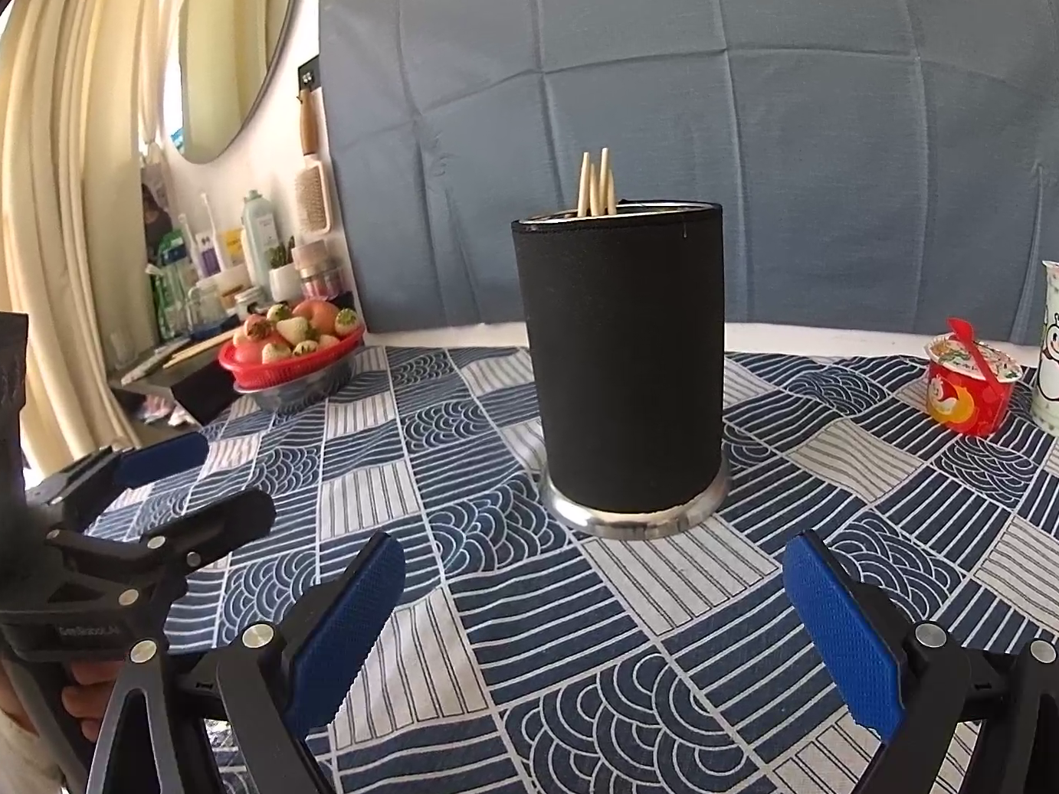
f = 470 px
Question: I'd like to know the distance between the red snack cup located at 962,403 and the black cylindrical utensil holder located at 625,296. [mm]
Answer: Roughly 274 mm.

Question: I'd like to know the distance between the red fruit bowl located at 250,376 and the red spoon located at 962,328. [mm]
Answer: Roughly 663 mm.

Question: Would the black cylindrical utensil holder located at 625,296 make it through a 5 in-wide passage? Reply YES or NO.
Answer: YES

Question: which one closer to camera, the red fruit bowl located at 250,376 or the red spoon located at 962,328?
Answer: The nearer one is the red spoon.

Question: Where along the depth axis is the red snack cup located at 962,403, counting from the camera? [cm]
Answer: The camera is 26.7 cm from the red snack cup located at 962,403.

